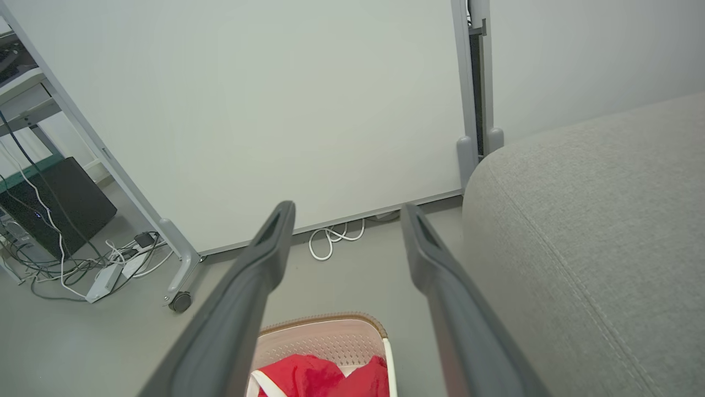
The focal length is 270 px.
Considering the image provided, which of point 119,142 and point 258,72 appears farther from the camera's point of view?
point 119,142

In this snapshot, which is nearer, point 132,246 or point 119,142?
point 119,142

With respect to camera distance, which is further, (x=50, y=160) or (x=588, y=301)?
(x=50, y=160)

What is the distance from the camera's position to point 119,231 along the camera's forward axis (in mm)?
1553

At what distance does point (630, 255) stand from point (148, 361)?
1.00 metres

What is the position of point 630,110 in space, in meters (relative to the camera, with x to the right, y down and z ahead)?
(0.427, -0.132, 0.387)

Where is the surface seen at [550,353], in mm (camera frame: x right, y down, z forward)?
(178, 139, 230)

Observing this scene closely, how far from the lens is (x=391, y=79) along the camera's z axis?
24.93 inches

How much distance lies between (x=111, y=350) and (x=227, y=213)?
0.54m

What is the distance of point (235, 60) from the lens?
61.2cm

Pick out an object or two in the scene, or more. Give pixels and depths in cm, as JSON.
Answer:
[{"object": "clothing", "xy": [325, 377], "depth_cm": 48.5}, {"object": "seat", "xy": [594, 220], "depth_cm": 24.7}, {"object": "basket", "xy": [331, 336], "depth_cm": 50.2}]

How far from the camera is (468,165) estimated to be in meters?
0.75

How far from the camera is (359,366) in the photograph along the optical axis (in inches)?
20.58

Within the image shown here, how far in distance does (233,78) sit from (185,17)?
0.15 meters

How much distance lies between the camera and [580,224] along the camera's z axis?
252 millimetres

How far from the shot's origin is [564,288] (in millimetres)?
230

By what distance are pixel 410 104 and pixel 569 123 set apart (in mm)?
425

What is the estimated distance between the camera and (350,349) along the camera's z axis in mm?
514
